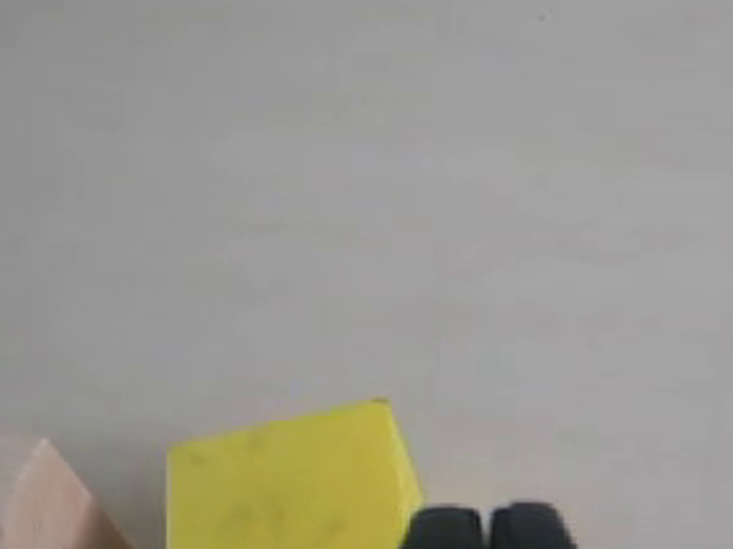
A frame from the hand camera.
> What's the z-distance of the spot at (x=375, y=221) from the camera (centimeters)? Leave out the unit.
45.2
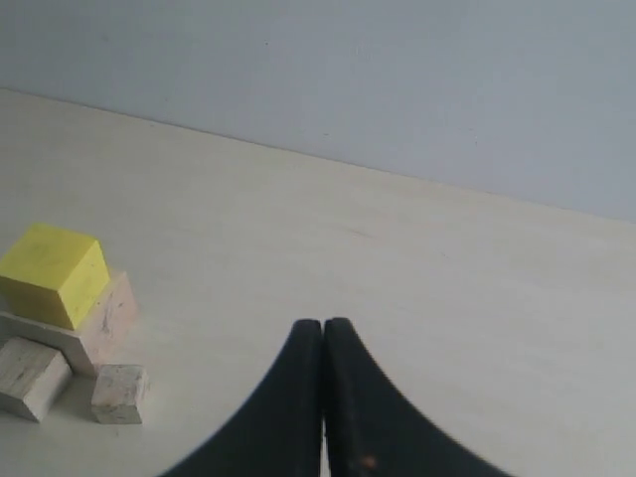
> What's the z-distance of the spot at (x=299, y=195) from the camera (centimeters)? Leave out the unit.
69.9
